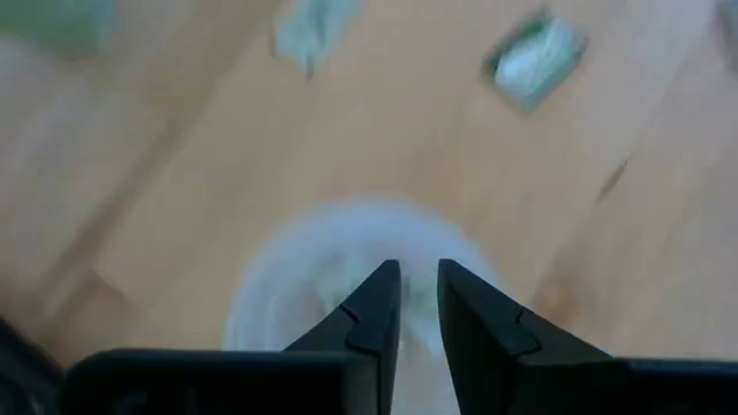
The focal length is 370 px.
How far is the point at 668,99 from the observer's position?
229mm

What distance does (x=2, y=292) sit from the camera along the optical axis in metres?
0.219

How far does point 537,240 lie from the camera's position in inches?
8.64

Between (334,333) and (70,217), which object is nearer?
(334,333)

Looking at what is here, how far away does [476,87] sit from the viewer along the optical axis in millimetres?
232

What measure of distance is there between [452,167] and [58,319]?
0.820 feet

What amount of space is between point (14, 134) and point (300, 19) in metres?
0.193

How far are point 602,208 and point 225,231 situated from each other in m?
0.225

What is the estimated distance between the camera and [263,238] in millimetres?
222

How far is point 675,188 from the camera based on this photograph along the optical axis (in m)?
0.222

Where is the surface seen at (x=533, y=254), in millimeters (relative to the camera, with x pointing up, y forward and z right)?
(-25, 218, 94)

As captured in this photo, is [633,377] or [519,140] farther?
[519,140]

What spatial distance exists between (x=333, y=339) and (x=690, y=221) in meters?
0.252

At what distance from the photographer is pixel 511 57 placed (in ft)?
0.764

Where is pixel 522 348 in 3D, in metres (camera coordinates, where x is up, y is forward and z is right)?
(-0.022, 0.059, 0.024)

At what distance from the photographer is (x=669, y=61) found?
0.233m

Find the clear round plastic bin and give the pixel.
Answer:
[277,287]

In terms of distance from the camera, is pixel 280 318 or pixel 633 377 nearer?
pixel 633 377
